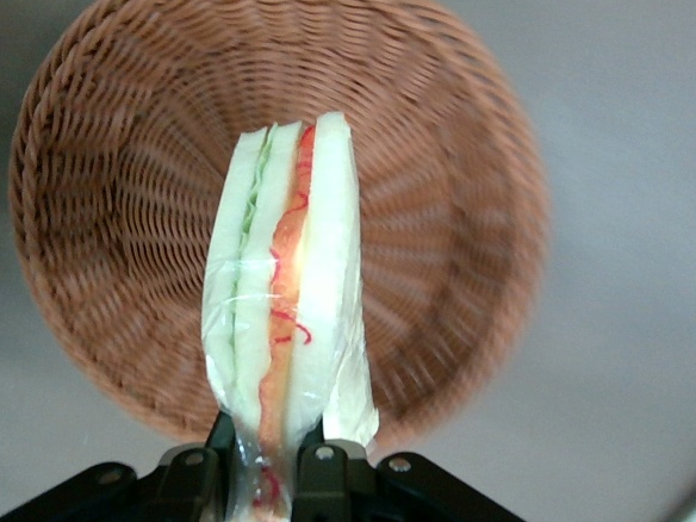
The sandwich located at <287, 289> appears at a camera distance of 0.135 m.
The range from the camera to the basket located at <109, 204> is 0.287 m.
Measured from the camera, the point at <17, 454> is 0.378 m away.
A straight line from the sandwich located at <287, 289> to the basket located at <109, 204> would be 0.207 m long.
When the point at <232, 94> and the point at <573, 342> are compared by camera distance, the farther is the point at <573, 342>.
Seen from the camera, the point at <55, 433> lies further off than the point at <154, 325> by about 0.059 m.
